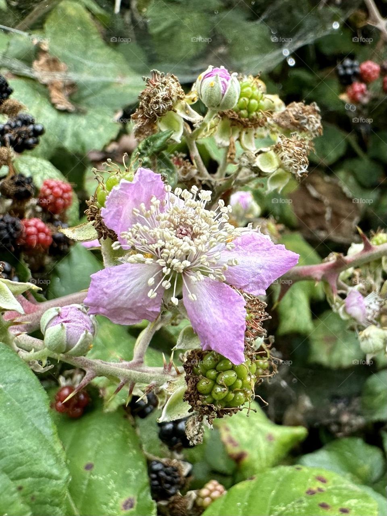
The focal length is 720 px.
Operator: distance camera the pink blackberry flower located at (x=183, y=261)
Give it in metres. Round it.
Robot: That's 0.10 metres.
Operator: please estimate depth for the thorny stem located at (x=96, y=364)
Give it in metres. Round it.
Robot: Around 0.10 metres.
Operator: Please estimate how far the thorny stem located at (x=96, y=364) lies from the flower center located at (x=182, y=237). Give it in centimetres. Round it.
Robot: Roughly 2 centimetres in a straight line.
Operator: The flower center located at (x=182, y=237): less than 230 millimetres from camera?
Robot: yes
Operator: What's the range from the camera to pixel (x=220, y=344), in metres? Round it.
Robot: 0.09 metres or so.
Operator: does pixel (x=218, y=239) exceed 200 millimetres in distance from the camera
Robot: no
